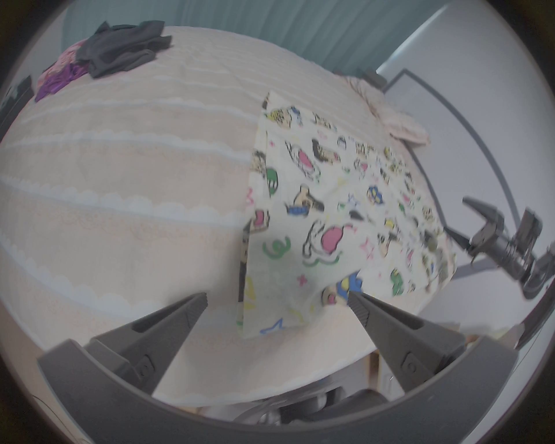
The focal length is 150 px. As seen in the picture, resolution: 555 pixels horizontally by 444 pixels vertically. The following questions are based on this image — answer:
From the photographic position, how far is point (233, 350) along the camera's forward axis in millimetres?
87

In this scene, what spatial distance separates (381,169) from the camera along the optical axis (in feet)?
0.969

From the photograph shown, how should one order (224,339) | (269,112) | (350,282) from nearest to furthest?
(224,339) < (350,282) < (269,112)

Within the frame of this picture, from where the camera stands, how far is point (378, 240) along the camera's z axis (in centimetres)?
16.2

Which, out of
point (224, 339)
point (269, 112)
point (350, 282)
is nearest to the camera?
point (224, 339)

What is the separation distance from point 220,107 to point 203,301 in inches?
8.87

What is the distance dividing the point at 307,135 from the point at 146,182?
222mm

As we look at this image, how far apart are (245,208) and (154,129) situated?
0.141 meters

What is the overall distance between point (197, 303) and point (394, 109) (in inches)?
43.90

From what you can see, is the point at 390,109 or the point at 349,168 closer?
the point at 349,168

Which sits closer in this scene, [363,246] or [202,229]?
[202,229]

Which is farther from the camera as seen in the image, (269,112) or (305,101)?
(305,101)

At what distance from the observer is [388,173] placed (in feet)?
1.085

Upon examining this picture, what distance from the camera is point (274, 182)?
153mm

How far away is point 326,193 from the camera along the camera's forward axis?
18.2 centimetres

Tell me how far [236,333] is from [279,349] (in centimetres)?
3.9

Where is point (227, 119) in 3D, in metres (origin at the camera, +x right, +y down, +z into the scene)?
(-0.062, -0.132, 0.165)

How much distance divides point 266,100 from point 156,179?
0.215 meters

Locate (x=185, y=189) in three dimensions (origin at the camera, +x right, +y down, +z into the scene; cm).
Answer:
(-7.9, -2.8, 11.7)

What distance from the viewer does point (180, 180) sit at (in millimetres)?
117

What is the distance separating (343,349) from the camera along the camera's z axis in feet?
0.391

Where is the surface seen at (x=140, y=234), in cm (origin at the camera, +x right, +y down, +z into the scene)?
(-10.3, 0.9, 8.9)

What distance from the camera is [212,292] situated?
9.8cm
